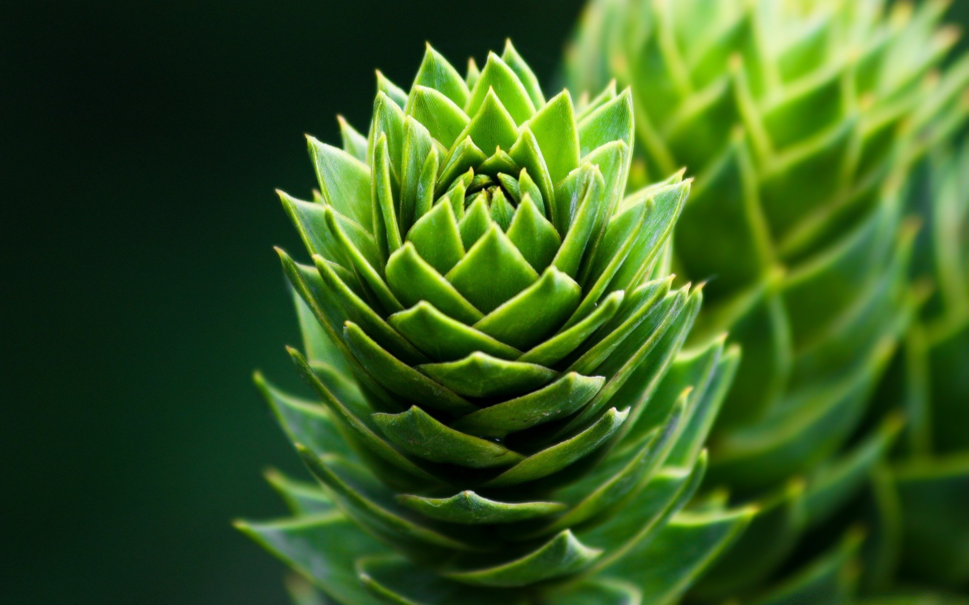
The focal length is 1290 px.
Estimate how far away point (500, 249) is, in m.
0.182
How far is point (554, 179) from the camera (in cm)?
19.7
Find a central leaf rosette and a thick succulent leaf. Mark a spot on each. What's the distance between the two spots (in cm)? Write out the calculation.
Central leaf rosette: pixel (495, 342), depth: about 18.5 cm
Thick succulent leaf: pixel (375, 508), depth: about 20.1 cm
Gap across the image: about 3.2 cm
Depth gap = 20.1 - 18.5 = 1.6 cm
Straight-line distance = sqrt(gap across the image^2 + depth gap^2) = sqrt(3.2^2 + 1.6^2) = 3.6 cm
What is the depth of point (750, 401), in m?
0.273
